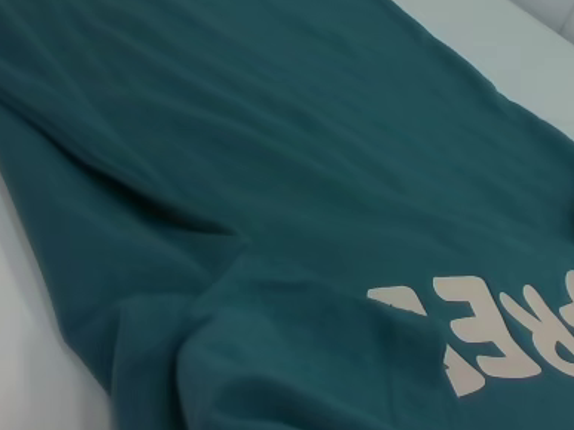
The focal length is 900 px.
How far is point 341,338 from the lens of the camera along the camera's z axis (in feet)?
1.107

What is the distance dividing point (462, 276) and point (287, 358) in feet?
0.441

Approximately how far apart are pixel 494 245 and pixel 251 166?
132mm

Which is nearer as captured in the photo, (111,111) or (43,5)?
(111,111)

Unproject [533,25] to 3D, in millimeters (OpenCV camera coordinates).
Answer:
(266, -205, 981)

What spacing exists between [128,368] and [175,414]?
0.021 meters

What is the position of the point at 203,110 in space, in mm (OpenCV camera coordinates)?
(-43, -54, 462)

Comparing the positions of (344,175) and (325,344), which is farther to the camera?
(344,175)

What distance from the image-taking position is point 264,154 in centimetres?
44.7

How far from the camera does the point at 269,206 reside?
1.318 feet

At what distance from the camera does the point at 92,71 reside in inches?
17.46

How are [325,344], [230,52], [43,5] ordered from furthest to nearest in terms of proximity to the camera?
[230,52], [43,5], [325,344]

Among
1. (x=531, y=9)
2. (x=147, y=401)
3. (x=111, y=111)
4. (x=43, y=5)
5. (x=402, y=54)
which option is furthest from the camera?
(x=531, y=9)

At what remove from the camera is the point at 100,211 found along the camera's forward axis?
1.137ft

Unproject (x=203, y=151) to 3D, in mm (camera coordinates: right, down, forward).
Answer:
(-39, -30, 423)

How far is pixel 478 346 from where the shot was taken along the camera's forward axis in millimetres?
381

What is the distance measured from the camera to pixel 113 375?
27.4 cm

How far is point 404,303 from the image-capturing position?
0.377 metres

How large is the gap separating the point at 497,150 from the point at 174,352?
1.196ft

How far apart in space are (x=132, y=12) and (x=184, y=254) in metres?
0.236

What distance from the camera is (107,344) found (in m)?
0.287

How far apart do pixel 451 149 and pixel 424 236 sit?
5.43 inches

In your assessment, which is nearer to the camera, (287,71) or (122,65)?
(122,65)
